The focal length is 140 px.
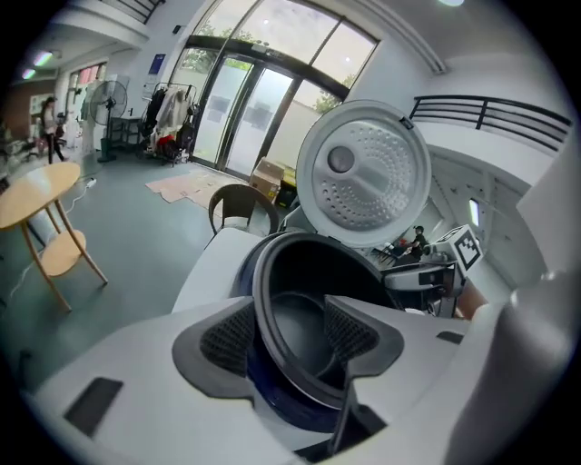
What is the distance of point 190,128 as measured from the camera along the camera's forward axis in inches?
75.18

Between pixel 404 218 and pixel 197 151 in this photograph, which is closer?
pixel 404 218

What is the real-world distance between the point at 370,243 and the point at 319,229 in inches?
4.49

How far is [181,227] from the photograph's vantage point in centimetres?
129.8

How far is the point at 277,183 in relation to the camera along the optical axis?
2.291 m

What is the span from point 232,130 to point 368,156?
125.69 inches

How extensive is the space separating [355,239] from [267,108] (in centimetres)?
318.9

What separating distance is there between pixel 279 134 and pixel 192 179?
192.0cm

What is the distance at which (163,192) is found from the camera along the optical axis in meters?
1.518

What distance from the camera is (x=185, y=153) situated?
2.373m

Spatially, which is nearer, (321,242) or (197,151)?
(321,242)

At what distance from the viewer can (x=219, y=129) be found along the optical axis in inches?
91.92

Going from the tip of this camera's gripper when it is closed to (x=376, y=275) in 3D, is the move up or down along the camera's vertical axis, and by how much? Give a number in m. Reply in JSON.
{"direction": "down", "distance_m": 0.028}

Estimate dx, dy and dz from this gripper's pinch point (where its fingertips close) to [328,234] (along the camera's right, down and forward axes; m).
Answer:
(0.065, -0.045, 0.145)

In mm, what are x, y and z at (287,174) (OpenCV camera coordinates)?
(-44, -1222, 2925)

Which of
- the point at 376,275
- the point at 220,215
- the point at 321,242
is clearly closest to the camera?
the point at 321,242

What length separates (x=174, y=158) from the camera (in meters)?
2.100

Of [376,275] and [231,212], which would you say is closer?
[376,275]

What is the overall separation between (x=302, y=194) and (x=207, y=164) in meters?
3.426

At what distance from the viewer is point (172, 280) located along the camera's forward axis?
0.919m

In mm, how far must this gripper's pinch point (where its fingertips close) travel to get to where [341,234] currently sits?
182

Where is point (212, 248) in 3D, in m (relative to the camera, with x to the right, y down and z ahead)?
(-0.236, 0.057, 0.393)

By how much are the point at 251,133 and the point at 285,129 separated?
0.722 meters

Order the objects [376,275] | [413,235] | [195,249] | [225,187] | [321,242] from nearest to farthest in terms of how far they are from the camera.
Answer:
[321,242], [376,275], [225,187], [195,249], [413,235]

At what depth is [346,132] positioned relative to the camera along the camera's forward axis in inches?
7.37

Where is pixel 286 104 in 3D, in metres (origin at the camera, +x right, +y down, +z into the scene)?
(-0.058, -2.494, 2.193)

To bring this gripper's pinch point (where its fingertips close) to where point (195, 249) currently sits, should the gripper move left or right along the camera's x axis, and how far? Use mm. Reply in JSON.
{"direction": "left", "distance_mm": 947}
